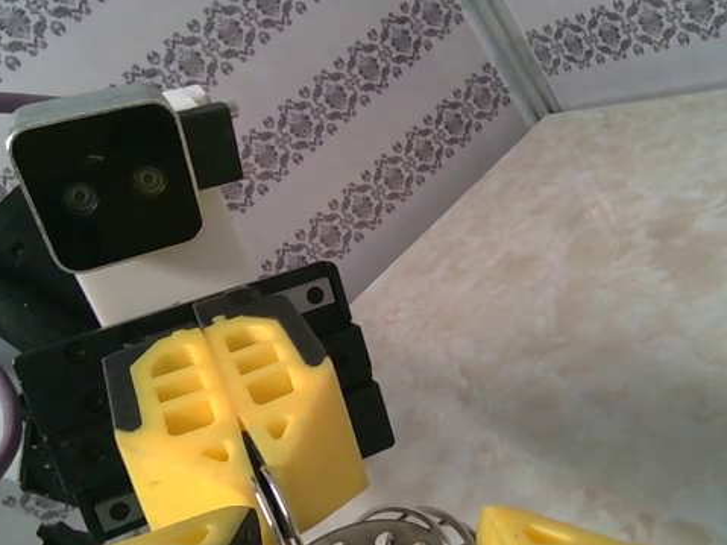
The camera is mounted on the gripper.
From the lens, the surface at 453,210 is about 79.6 cm away.
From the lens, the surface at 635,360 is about 40.5 cm away.
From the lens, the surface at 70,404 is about 16.9 cm away.
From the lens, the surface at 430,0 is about 81.3 cm away.
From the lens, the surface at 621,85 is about 76.3 cm away.
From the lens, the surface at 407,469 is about 45.8 cm away.
